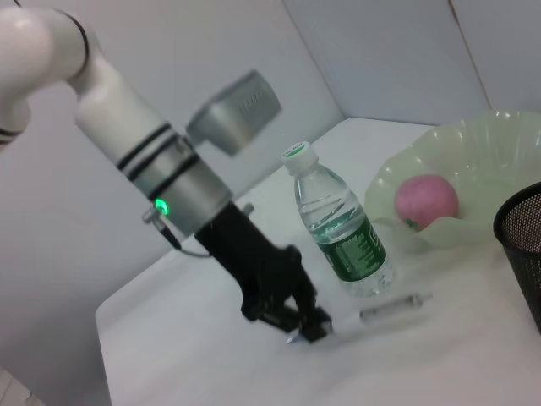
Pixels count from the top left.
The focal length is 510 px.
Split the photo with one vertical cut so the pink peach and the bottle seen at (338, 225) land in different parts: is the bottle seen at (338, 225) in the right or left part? left
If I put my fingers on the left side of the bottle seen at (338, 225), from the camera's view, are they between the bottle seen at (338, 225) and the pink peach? no
